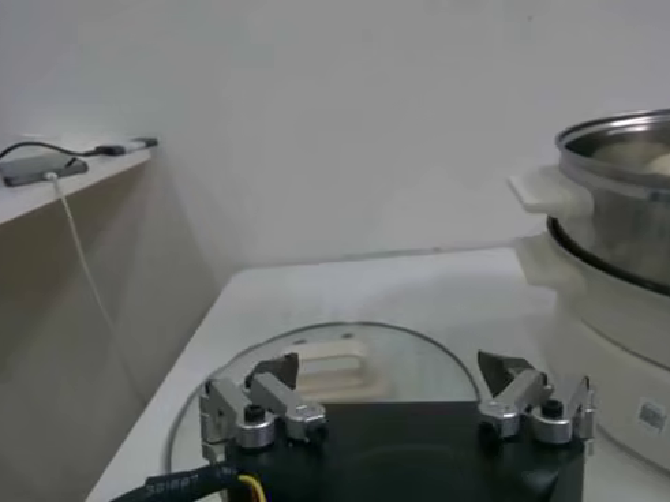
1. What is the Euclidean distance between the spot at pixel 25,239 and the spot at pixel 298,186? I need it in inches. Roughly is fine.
19
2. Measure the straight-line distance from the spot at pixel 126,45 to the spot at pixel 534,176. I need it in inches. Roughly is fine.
23
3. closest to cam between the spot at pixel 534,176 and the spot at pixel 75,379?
spot at pixel 534,176
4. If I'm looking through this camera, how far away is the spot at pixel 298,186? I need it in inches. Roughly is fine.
27
